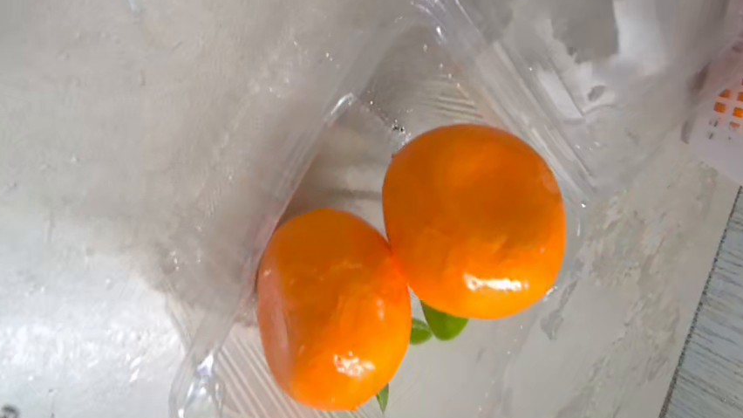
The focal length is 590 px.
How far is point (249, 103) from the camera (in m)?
0.205
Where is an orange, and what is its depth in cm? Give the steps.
Pixel: (476, 211)
Edge pixels: (386, 229), (565, 215)
Span in the image = √((565 − 386)² + (229 − 215)²) = 180 px
Actual span ≈ 5.8 cm
Distance from the camera = focal length × actual span ÷ span in the image = 590 × 5.8 ÷ 180 = 19.0 cm
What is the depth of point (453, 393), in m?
0.343
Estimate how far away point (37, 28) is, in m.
0.155
